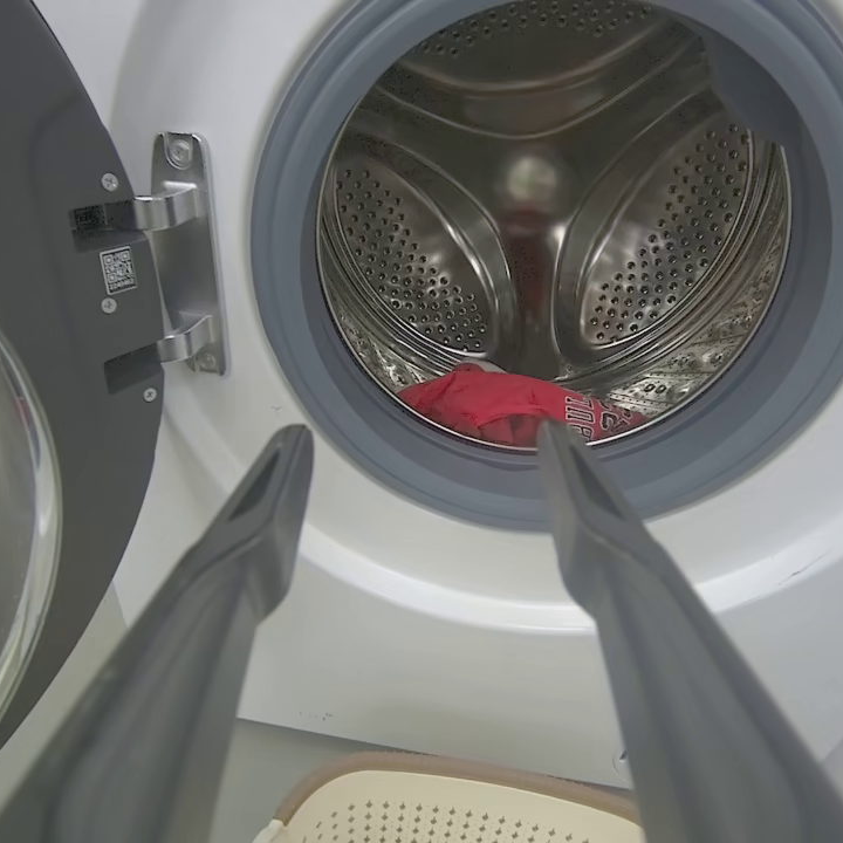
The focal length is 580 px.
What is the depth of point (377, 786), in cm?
42.6
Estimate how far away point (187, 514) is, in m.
0.414
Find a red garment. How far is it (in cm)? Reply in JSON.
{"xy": [491, 405], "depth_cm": 45.6}
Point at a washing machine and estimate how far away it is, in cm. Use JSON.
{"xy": [105, 235], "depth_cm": 27.6}
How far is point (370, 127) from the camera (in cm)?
64.3
